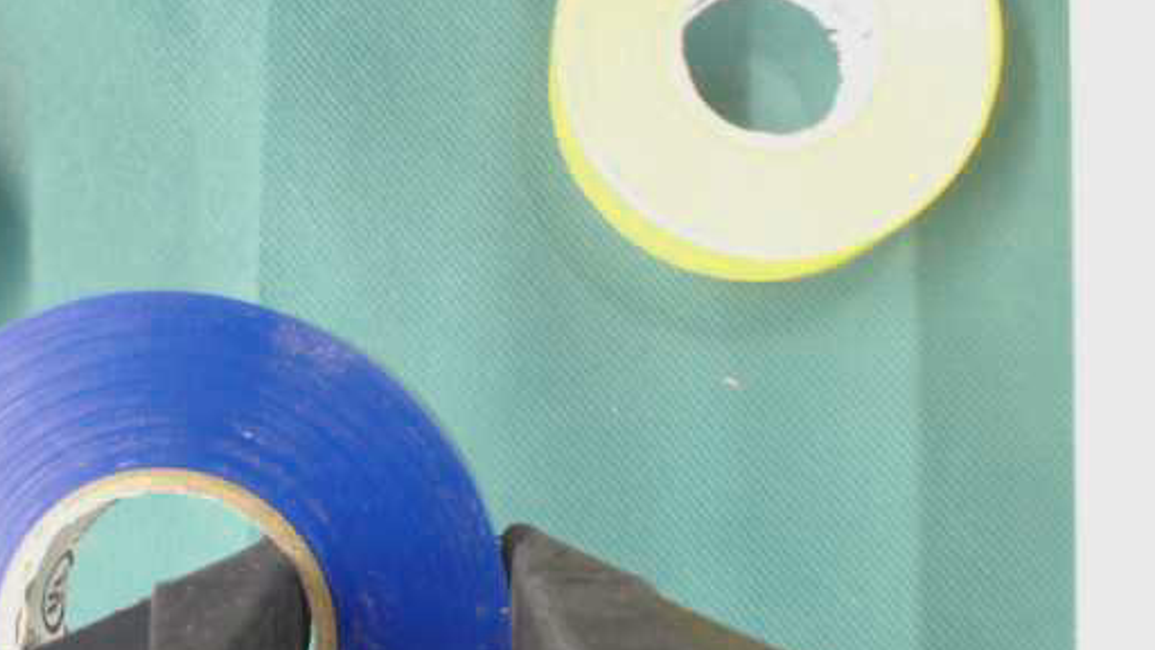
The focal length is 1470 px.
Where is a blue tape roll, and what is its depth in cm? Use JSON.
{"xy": [102, 387], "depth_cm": 14.9}
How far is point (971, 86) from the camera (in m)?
0.242
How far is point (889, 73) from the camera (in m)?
0.243
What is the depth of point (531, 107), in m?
0.262
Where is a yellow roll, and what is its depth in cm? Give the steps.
Position in the image: (734, 204)
Edge pixels: (553, 118), (989, 118)
Size in pixels = 989 − 553 = 436 px
True size ≈ 7.2 cm
Depth = focal length × true size ÷ size in pixels = 1470 × 7.2 ÷ 436 = 24.3 cm
